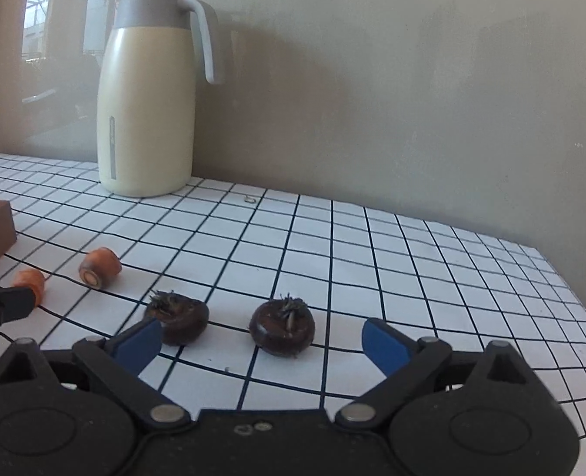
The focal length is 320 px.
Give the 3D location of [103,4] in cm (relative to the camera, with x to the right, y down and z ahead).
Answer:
(-30.5, -39.8, 36.7)

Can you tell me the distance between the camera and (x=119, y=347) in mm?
87

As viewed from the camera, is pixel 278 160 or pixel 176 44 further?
pixel 278 160

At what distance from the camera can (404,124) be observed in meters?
0.42

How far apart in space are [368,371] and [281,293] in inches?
3.80

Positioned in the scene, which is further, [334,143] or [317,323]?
[334,143]

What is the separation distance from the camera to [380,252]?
0.35 metres

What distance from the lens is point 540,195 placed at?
431mm

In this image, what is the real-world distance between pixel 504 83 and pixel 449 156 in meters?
0.15

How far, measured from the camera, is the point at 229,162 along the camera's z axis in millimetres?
474

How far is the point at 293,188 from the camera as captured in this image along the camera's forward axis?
0.48 meters

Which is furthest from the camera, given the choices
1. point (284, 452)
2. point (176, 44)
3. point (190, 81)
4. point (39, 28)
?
point (39, 28)

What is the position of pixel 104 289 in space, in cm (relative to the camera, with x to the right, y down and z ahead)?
(-14.9, 4.1, 22.4)

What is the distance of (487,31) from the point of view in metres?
0.34

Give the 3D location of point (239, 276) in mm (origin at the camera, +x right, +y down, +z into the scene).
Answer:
(-46, 33, 274)

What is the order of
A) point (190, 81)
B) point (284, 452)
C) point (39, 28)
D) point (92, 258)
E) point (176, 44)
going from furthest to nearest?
point (39, 28)
point (190, 81)
point (176, 44)
point (92, 258)
point (284, 452)

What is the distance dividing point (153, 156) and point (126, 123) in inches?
2.11

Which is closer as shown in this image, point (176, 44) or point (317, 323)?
point (317, 323)

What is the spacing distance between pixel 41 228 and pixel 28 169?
249mm

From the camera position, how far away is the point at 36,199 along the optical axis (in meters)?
0.33

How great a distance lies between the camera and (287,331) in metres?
0.20

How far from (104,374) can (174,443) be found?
29mm
